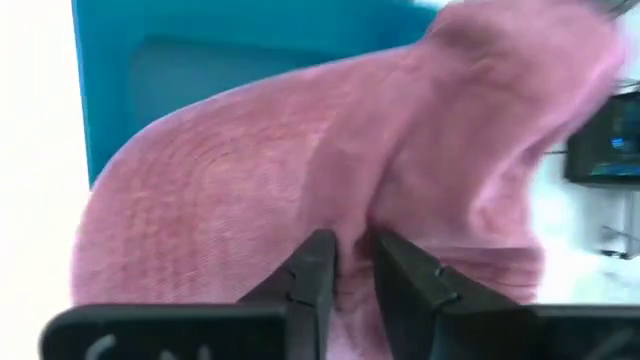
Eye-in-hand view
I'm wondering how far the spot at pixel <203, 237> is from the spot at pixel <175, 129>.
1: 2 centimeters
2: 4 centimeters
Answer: 2
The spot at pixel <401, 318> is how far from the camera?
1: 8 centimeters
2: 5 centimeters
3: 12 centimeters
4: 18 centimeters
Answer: 1
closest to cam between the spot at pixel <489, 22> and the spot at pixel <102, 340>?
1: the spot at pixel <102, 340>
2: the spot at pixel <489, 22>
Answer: 1
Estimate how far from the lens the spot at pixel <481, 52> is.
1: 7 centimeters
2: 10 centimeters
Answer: 2
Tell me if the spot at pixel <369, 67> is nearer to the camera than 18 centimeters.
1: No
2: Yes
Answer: 2
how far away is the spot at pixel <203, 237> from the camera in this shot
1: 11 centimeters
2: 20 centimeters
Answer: 1
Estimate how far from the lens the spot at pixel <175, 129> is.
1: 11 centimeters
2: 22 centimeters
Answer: 1
